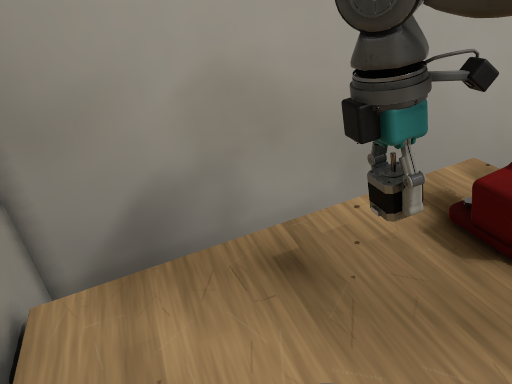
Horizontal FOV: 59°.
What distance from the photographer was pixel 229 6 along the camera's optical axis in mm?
672

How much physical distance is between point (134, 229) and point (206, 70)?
0.950 ft

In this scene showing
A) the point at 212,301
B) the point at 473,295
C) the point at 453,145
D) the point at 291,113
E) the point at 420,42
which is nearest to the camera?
the point at 420,42

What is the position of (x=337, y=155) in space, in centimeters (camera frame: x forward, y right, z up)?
(82.7, 14.9, 6.7)

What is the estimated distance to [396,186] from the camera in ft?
1.389

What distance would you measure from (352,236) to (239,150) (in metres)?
0.262

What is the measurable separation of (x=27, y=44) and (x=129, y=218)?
29.9cm

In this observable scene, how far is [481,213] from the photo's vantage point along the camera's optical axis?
53.1cm

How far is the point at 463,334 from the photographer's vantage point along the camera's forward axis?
1.389ft

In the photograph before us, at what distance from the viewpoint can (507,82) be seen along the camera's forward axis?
2.889ft

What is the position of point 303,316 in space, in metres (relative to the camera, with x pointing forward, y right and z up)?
(0.485, 0.051, -0.134)

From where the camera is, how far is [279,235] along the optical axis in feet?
2.085

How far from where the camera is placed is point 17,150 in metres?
0.659

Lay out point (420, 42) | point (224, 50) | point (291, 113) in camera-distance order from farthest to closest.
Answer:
point (291, 113)
point (224, 50)
point (420, 42)

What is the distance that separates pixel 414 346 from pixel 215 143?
17.72 inches

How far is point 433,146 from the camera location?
88.6cm

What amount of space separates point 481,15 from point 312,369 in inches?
12.96

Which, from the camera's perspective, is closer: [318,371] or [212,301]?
[318,371]

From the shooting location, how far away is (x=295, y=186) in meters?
0.825

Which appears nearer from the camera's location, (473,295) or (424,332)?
(424,332)

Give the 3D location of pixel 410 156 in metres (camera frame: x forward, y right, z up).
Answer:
(0.406, 0.139, 0.032)

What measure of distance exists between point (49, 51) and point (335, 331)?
1.717 feet

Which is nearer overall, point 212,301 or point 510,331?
point 510,331
